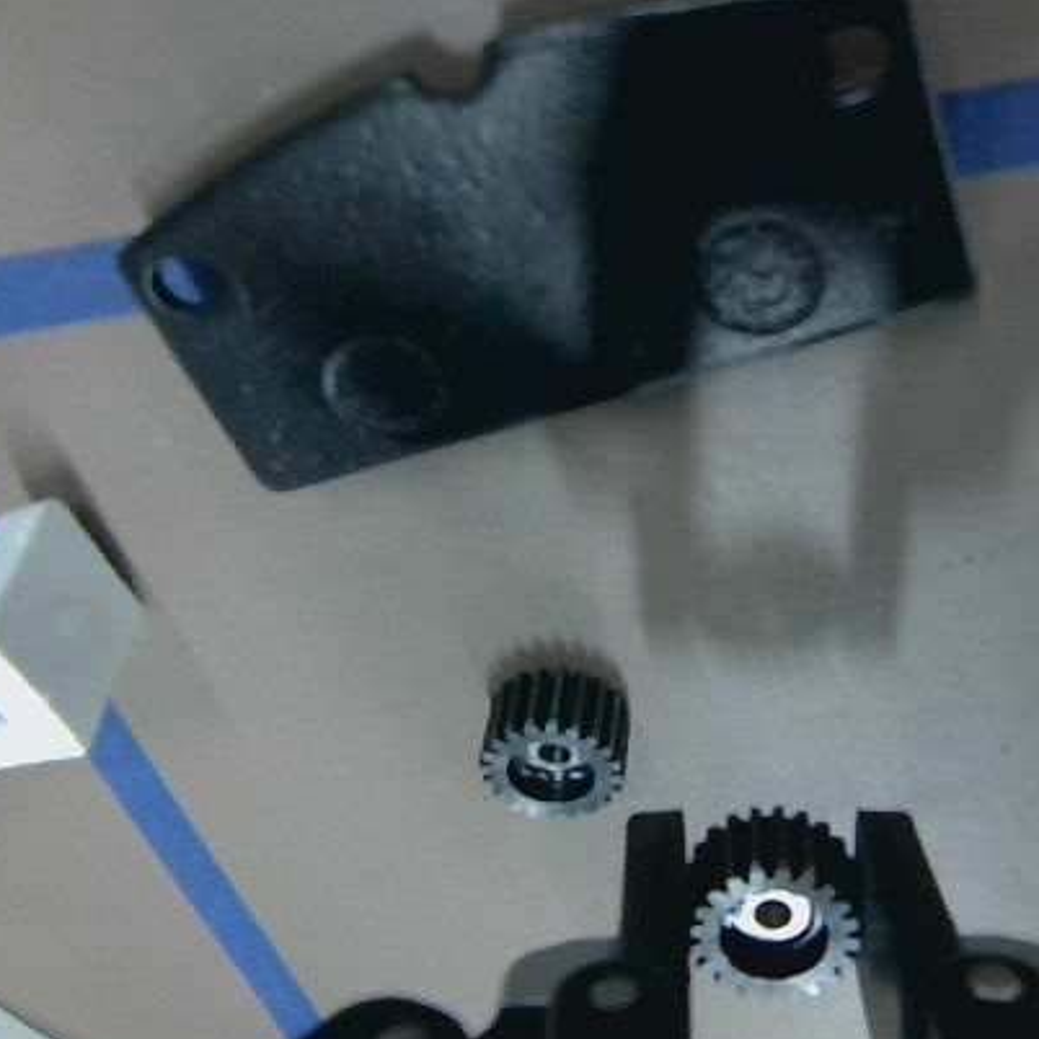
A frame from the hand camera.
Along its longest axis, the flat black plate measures 9 centimetres.
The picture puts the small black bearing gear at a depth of 13 centimetres.
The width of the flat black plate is 4 centimetres.
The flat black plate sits 13 centimetres from the camera.
